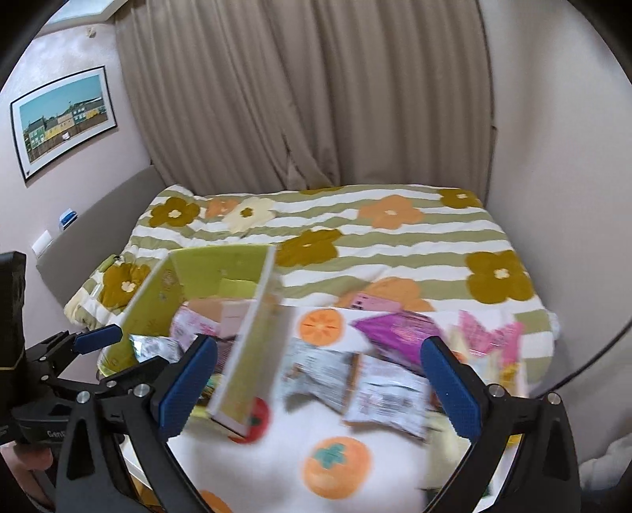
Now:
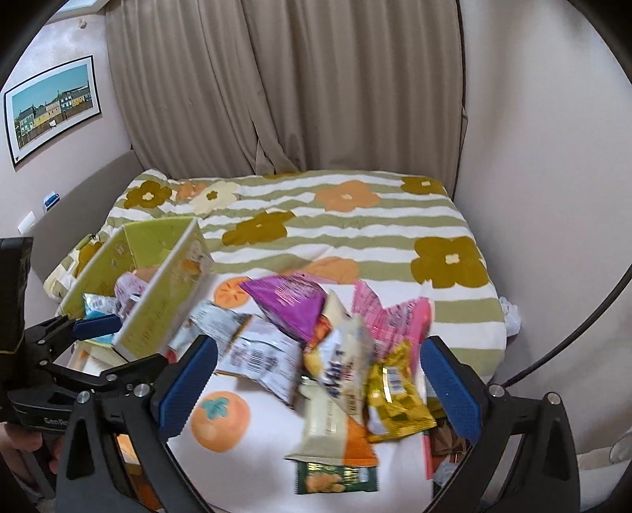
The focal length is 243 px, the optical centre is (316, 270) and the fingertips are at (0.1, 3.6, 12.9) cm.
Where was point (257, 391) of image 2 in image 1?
[376, 430]
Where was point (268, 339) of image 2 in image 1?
[400, 382]
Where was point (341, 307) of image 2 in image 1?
[466, 341]
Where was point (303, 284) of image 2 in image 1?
[422, 320]
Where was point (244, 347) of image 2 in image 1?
[371, 392]
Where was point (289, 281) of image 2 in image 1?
[405, 318]
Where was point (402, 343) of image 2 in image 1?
[509, 365]
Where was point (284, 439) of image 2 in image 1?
[414, 472]
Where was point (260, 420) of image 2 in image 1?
[384, 459]
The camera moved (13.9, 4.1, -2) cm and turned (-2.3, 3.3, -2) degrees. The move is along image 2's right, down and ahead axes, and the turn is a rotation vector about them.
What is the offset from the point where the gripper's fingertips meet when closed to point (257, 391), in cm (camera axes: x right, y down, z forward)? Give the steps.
Same point in image 1: (376, 430)
Lens distortion: too large to triangulate
Depth ≈ 30.4 cm
Right of the camera ≈ -8.3 cm
Down from the camera ≈ 17.0 cm
Offset = (right, down, depth) - fingertips = (-8.3, 17.0, 30.4) - (0.1, 3.6, 12.9) = (-8.4, 13.4, 17.5) cm
Between the fingers? no
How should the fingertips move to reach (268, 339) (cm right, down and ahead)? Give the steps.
Same point in image 1: (400, 382)
Lens distortion: too large to triangulate
Depth ≈ 28.7 cm
Right of the camera ≈ -6.0 cm
Down from the camera ≈ 8.5 cm
Offset = (right, down, depth) - fingertips = (-6.0, 8.5, 28.7) - (0.1, 3.6, 12.9) = (-6.1, 4.9, 15.8) cm
Between the fingers? no
